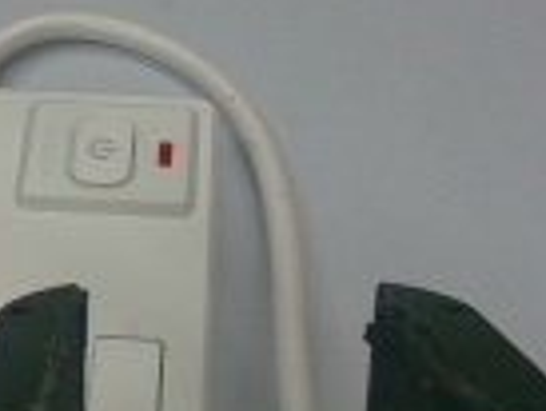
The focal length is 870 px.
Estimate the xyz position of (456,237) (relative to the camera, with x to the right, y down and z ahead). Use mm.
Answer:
(43, 8, 218)

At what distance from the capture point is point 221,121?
9.01 inches

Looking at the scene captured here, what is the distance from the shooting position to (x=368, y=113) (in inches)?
9.31

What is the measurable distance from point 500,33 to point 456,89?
0.081 ft

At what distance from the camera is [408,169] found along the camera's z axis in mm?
228

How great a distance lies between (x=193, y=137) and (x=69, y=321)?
0.334ft

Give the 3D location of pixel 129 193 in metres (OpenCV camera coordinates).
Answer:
(-0.031, -0.002, 0.184)

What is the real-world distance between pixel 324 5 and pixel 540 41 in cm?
6.0

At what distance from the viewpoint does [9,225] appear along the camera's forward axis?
7.02 inches

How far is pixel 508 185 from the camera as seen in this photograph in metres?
0.23

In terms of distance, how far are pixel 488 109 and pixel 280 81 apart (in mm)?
55

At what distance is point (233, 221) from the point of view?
213 millimetres

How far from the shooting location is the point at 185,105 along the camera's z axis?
0.20 meters

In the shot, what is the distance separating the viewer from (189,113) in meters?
0.20
